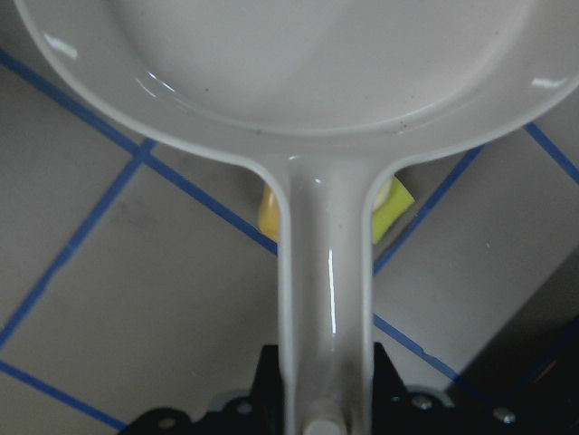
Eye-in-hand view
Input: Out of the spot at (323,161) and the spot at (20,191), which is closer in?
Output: The spot at (323,161)
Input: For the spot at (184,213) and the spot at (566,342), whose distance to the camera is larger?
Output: The spot at (566,342)
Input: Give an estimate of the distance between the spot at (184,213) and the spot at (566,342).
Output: 413 millimeters
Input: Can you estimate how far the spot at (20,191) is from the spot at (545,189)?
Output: 484 millimeters
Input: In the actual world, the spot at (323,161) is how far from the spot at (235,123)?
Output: 73 millimeters
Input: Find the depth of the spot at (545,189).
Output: 415 millimeters
